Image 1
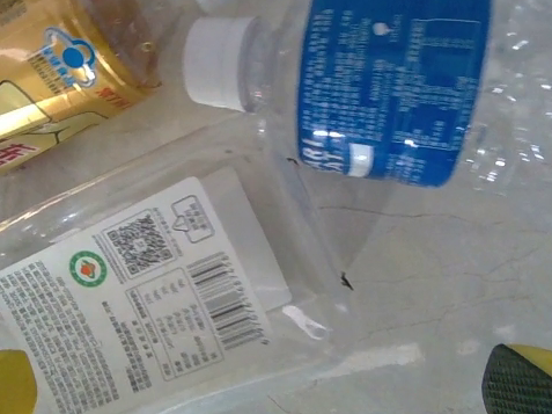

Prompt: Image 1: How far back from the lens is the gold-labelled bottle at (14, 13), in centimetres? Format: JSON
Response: {"value_cm": 12.0}

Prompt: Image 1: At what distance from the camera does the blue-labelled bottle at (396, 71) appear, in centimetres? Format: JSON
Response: {"value_cm": 11.6}

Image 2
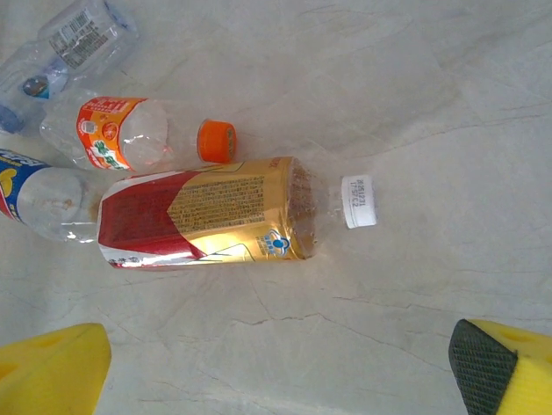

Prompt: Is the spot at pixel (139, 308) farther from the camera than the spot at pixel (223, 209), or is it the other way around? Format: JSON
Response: {"value": "spot at pixel (139, 308)"}

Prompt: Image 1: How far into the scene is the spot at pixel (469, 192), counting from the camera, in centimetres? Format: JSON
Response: {"value_cm": 17.8}

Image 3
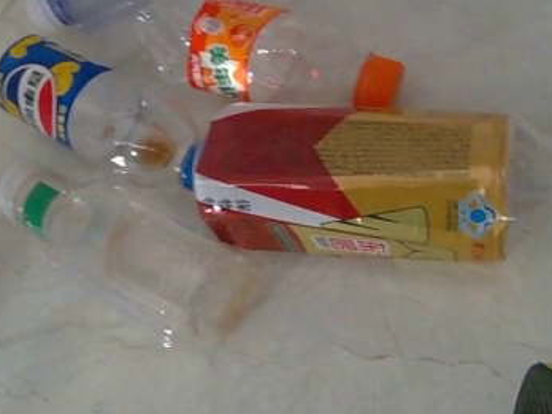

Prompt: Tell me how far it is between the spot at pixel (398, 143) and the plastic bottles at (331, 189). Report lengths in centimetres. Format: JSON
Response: {"value_cm": 3.4}

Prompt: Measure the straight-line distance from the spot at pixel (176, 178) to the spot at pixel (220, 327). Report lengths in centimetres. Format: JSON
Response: {"value_cm": 9.2}

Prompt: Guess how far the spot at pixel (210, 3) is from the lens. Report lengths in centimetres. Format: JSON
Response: {"value_cm": 33.9}

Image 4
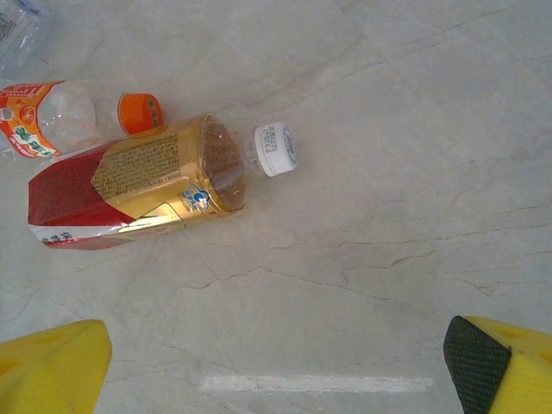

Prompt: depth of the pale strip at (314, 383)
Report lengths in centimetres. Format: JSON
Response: {"value_cm": 23.4}

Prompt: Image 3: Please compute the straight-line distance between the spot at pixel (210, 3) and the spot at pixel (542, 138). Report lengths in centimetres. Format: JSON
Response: {"value_cm": 18.5}

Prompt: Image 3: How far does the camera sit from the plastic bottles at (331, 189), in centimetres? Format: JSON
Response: {"value_cm": 27.7}

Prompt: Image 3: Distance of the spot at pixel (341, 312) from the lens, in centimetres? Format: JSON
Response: {"value_cm": 32.6}

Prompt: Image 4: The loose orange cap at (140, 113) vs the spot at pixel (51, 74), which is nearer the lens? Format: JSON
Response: {"value": "loose orange cap at (140, 113)"}

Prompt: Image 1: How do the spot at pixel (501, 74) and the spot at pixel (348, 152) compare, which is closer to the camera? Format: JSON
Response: {"value": "spot at pixel (348, 152)"}

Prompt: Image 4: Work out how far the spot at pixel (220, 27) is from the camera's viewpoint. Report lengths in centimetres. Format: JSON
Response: {"value_cm": 25.4}

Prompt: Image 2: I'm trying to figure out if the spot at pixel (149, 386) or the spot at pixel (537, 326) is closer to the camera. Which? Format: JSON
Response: {"value": "spot at pixel (537, 326)"}

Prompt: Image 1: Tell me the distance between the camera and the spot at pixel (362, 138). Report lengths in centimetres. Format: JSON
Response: {"value_cm": 12.6}

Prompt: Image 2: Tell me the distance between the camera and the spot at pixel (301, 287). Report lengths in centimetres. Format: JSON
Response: {"value_cm": 24.8}

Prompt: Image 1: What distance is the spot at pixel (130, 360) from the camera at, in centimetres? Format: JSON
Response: {"value_cm": 14.7}

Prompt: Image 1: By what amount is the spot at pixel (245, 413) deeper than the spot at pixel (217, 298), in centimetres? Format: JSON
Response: {"value_cm": 6.0}

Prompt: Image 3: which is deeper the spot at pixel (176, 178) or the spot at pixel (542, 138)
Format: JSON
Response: {"value": "spot at pixel (176, 178)"}

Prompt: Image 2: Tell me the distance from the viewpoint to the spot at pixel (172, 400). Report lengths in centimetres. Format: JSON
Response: {"value_cm": 27.9}

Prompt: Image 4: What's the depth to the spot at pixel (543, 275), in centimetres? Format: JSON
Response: {"value_cm": 19.3}

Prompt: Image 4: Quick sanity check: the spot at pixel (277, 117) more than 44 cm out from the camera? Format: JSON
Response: {"value": false}

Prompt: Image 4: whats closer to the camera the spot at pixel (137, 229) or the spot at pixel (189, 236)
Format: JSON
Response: {"value": "spot at pixel (137, 229)"}

